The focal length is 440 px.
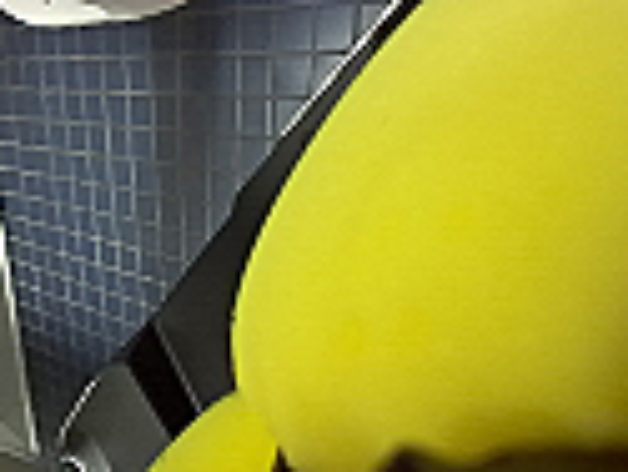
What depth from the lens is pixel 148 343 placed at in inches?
16.64

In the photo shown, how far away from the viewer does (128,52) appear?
649mm

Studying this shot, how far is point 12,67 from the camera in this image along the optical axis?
0.772 m

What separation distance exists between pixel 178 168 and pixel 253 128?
5.97 inches

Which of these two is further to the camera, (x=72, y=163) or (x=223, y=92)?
(x=72, y=163)

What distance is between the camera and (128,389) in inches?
15.84

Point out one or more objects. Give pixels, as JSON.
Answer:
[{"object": "yellow sponge", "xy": [489, 238]}]

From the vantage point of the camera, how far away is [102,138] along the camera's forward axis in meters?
0.714

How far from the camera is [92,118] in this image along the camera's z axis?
0.712 metres

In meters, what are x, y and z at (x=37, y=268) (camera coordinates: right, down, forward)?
(-0.598, 0.071, 0.892)

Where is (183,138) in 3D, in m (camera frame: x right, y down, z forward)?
(-0.197, -0.147, 0.644)

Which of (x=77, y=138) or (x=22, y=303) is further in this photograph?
(x=22, y=303)

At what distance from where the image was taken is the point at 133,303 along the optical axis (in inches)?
30.88

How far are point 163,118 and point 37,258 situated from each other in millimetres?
488

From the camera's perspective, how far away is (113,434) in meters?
0.427

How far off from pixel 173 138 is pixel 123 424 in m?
0.411

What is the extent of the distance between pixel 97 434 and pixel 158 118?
1.465 feet

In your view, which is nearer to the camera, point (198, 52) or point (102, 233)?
point (198, 52)
